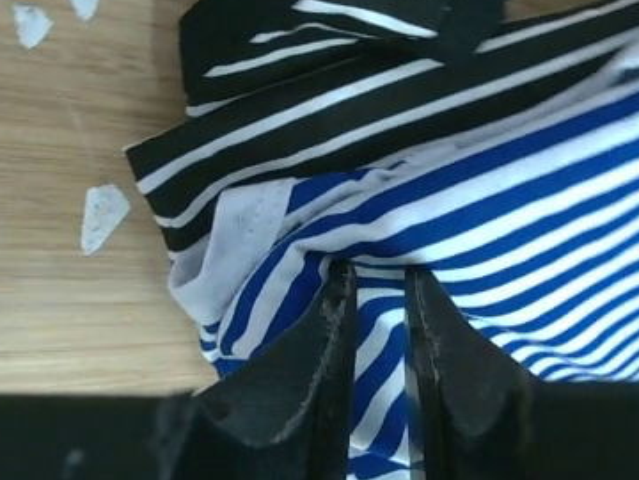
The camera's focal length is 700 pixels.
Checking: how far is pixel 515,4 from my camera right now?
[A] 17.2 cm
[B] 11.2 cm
[A] 17.2 cm
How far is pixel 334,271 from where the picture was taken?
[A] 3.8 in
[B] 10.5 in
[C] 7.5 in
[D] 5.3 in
[D] 5.3 in
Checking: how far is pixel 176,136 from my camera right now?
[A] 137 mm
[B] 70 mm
[A] 137 mm
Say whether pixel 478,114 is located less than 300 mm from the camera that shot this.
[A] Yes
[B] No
[A] Yes
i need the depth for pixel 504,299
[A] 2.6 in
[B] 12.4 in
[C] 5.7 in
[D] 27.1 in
[C] 5.7 in
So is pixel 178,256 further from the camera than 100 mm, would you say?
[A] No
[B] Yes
[B] Yes
